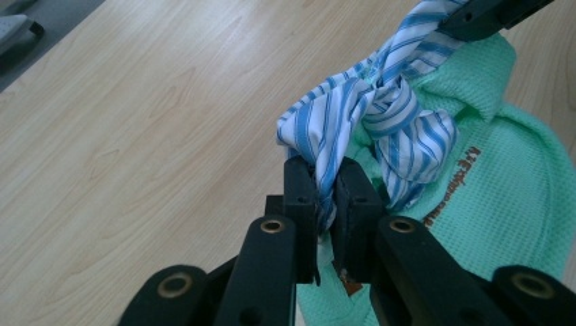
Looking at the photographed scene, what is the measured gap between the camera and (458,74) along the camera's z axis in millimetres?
125

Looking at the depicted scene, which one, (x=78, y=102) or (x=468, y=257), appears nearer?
(x=468, y=257)

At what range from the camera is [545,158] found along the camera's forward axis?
0.17 m

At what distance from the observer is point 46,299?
204mm

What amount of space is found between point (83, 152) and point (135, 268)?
122mm

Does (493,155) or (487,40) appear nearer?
(487,40)

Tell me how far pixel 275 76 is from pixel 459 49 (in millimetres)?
152

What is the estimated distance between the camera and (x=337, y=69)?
238mm

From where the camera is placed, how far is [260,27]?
0.911ft

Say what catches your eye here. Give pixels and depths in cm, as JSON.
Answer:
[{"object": "blue-striped cloth strip", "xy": [379, 116], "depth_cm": 10.7}]

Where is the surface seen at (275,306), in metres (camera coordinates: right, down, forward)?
(-0.002, 0.023, 0.048)

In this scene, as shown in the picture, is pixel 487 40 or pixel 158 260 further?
pixel 158 260

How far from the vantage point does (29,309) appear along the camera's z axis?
20.3cm

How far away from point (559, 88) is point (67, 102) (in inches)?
16.06

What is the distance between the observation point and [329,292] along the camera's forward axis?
0.506 ft

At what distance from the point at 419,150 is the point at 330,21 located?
0.19m

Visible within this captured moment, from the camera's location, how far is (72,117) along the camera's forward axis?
276 mm

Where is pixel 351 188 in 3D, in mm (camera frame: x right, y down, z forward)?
(17, 7, 81)
